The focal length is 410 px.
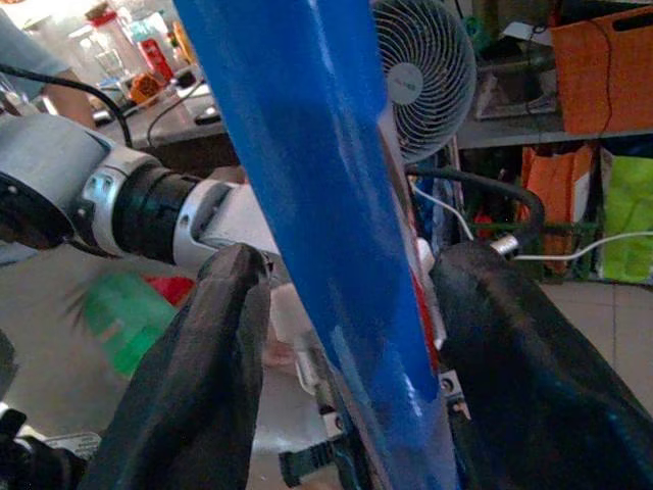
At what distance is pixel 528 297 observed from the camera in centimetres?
6.9

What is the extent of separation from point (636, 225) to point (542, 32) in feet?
1.425

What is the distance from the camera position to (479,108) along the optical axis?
0.935 metres

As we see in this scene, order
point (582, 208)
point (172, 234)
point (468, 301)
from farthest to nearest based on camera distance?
point (582, 208) → point (172, 234) → point (468, 301)

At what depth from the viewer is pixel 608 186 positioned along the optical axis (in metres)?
0.832

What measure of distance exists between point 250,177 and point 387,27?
0.660 meters

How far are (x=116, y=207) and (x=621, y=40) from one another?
0.796 m

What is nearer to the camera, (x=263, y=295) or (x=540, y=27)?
(x=263, y=295)

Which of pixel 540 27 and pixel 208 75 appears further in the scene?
pixel 540 27

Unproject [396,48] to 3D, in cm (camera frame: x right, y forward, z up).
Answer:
(11.0, 64.9, 30.9)

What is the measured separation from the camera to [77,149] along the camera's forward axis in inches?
9.31

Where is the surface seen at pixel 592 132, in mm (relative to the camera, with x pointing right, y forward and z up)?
(509, 778, 210)

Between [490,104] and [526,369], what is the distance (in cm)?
99.1

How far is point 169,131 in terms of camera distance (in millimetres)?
810

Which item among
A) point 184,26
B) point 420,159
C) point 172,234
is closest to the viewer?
point 184,26

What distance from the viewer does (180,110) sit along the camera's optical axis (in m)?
0.879

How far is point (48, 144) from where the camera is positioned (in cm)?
23.2

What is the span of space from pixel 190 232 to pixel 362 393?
0.169 metres

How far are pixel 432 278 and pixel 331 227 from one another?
0.045 m

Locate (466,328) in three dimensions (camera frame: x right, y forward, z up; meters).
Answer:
(0.027, 0.079, -0.017)

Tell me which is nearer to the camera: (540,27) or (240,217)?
(240,217)

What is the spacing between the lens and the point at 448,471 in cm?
10.6

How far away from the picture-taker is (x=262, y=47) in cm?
5.3
